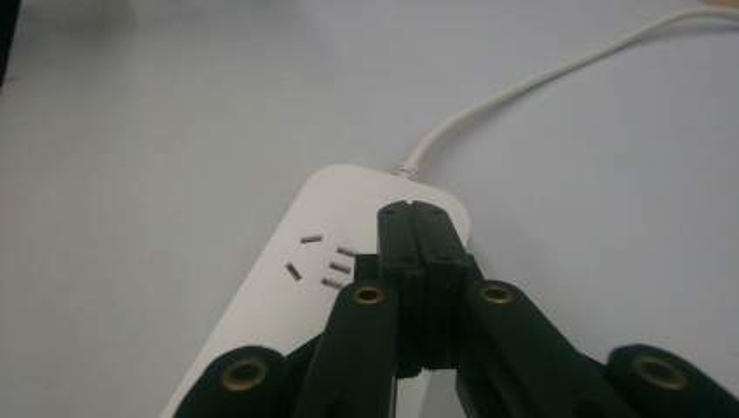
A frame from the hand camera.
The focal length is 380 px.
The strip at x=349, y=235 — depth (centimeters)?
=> 14.8 centimeters.
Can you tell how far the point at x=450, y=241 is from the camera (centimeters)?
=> 8.5 centimeters.
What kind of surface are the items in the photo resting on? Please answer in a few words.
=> A plain, pale grey surface
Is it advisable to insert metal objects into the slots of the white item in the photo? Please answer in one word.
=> No
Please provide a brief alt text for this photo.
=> Black gripper over a white power strip
